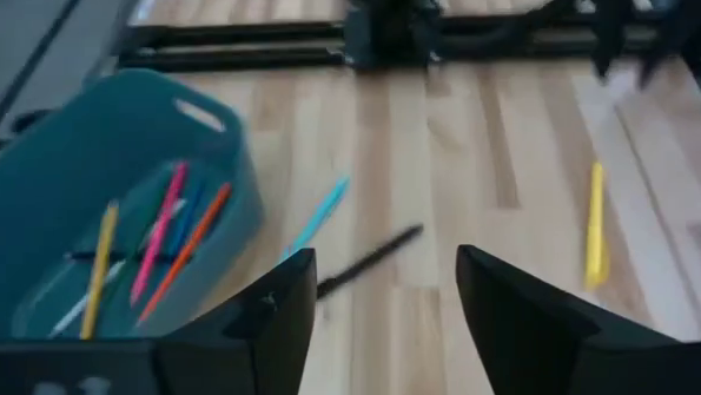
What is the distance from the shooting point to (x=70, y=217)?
370 mm

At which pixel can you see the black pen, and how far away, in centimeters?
(369, 258), 36.2 centimeters

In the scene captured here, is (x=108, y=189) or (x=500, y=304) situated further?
(x=108, y=189)

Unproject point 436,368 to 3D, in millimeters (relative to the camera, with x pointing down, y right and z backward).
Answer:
(142, 72, -317)

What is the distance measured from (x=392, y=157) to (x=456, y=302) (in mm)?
166

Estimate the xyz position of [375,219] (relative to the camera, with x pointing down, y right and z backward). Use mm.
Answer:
(23, 25, -386)

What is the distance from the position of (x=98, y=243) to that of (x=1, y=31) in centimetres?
231.6

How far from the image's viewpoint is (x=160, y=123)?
1.331 feet

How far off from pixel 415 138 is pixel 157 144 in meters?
0.285

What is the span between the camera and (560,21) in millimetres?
468

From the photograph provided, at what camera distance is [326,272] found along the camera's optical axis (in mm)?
363

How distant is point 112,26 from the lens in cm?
185.5

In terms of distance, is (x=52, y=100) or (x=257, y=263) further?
(x=52, y=100)

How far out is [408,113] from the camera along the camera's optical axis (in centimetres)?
44.9

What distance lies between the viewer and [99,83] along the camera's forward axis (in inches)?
13.56

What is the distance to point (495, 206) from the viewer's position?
1.257ft

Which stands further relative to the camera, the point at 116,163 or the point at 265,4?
the point at 265,4

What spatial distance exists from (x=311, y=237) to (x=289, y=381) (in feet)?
0.998
